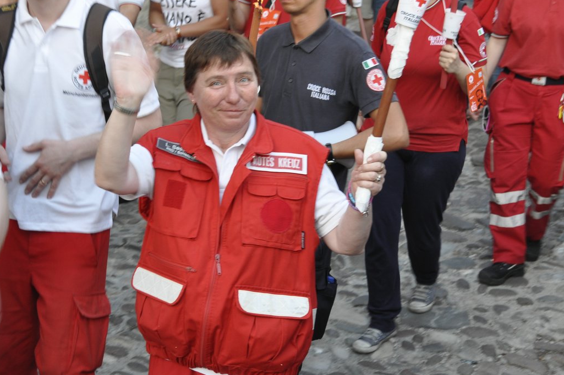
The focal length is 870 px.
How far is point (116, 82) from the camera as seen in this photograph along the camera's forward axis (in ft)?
9.63

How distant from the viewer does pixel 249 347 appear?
309cm

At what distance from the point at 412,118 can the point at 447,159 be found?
325 mm

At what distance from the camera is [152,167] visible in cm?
326

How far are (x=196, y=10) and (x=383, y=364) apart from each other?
3128mm

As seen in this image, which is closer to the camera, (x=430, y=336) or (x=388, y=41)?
(x=388, y=41)

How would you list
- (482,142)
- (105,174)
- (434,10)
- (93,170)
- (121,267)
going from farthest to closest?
(482,142) → (121,267) → (434,10) → (93,170) → (105,174)

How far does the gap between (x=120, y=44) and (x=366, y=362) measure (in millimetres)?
2767

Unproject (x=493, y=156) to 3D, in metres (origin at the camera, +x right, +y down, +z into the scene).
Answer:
(1.44, -0.21, 6.02)

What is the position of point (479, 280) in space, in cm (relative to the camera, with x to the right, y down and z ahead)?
(135, 64, 603)

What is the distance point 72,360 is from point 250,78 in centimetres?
139

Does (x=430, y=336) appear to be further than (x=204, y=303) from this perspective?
Yes

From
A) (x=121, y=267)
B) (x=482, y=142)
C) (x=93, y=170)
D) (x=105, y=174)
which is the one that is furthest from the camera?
(x=482, y=142)

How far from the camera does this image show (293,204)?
3159mm

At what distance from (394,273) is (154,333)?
230 centimetres

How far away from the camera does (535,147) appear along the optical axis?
5.93 metres

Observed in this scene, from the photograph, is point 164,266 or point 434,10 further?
point 434,10

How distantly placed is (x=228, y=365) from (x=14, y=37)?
5.50 ft

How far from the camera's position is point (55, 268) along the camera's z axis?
364 centimetres

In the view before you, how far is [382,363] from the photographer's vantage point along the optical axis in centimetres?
506

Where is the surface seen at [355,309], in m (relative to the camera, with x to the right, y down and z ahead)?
(0.48, 0.80, 5.71)

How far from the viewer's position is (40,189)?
3.59 meters

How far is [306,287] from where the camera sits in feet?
10.5
